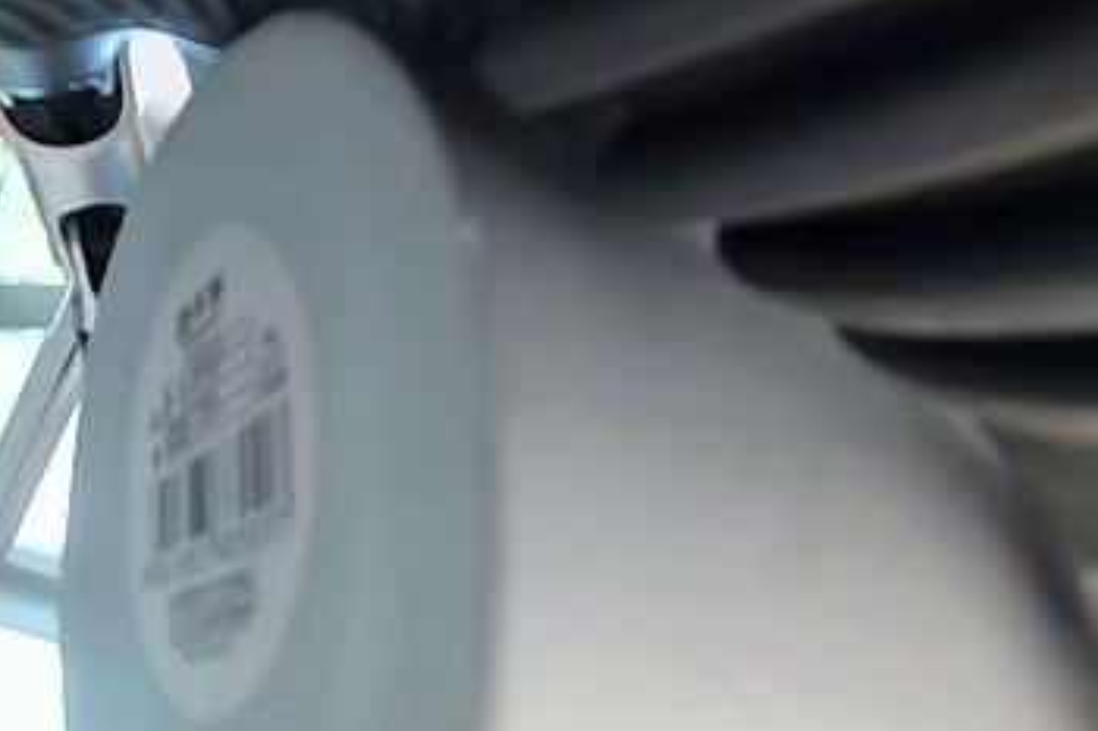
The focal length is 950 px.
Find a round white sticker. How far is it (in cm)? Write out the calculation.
Location: (224, 431)
Edges: (218, 717), (228, 228)
Apparent size = √((228 - 218)² + (717 - 228)²) = 489 px
Real size ≈ 3.9 cm
Depth = focal length · real size / apparent size = 950 · 3.9 / 489 = 7.6 cm
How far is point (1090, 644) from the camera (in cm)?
7.2
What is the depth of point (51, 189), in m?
0.132
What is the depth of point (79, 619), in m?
0.096
